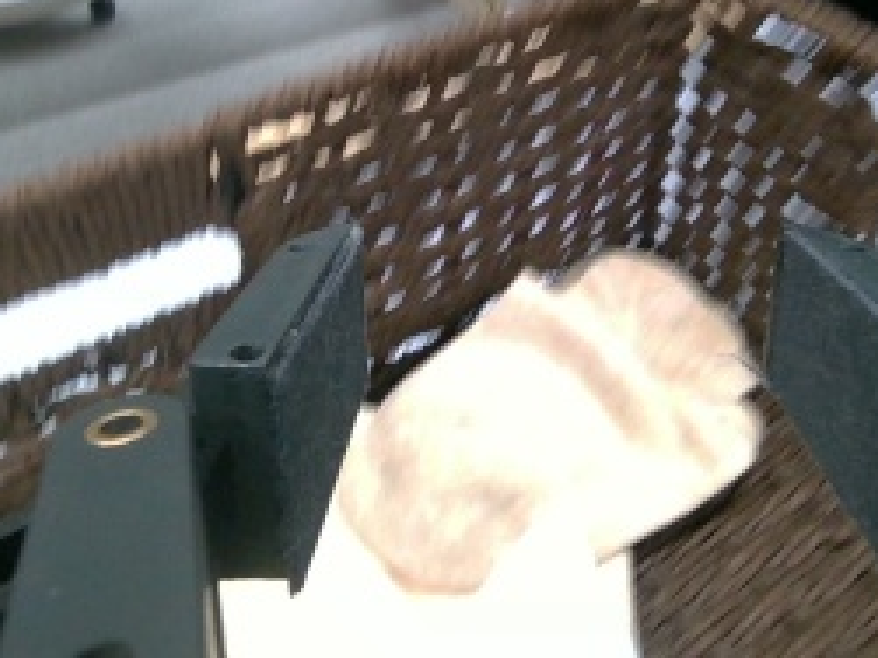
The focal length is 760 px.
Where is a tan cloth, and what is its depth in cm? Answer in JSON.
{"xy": [575, 421], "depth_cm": 21.8}
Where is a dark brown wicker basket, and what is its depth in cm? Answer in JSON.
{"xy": [512, 148], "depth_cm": 22.5}
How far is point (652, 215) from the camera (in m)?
0.28
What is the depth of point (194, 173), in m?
0.17
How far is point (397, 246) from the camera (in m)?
0.22
